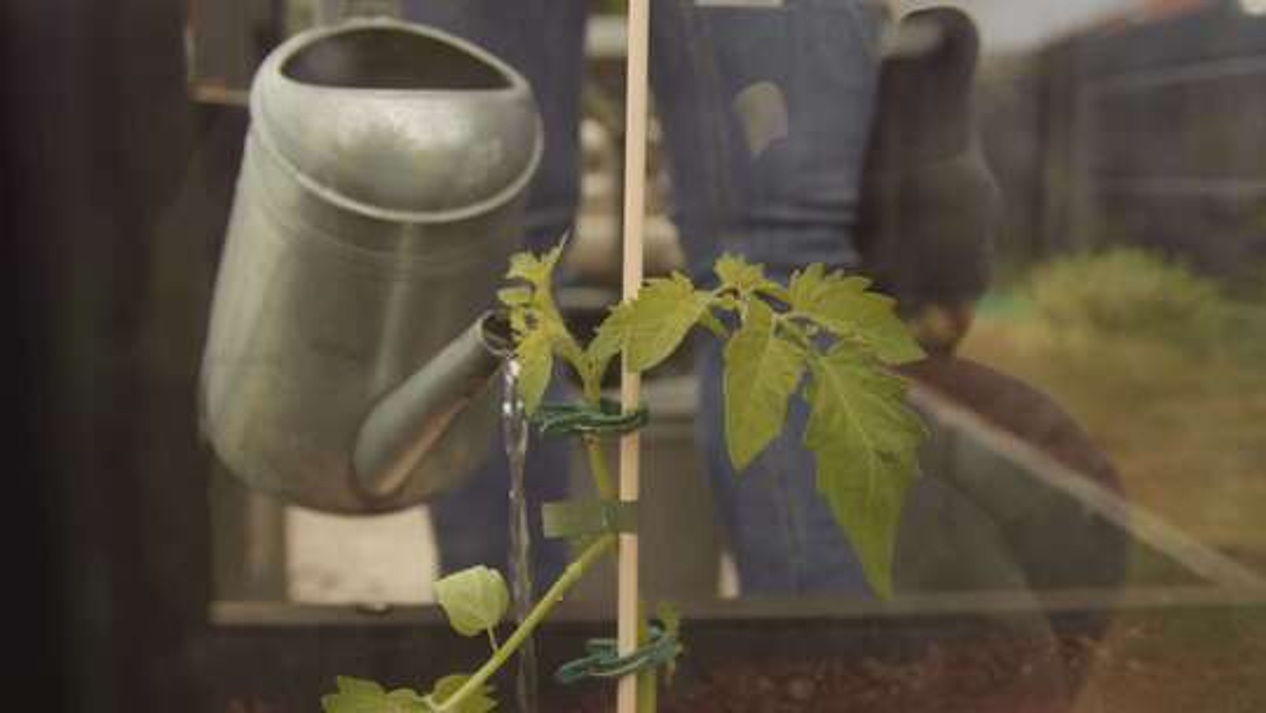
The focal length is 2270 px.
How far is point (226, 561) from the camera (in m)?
1.304
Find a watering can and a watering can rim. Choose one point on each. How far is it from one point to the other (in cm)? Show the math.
Watering can: at (369, 268), depth ~ 117.8 cm
Watering can rim: at (416, 29), depth ~ 118.1 cm
Gap across the image ~ 12.7 cm
Depth gap = 118.1 - 117.8 = 0.3 cm
Distance = sqrt(gap across the image**2 + depth gap**2) = sqrt(12.7**2 + 0.3**2) = 12.7 cm
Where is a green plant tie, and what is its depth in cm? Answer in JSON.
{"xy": [615, 662], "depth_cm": 102.7}
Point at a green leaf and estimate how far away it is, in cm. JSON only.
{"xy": [863, 453], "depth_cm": 96.4}
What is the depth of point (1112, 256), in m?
1.423
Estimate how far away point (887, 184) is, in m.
1.289
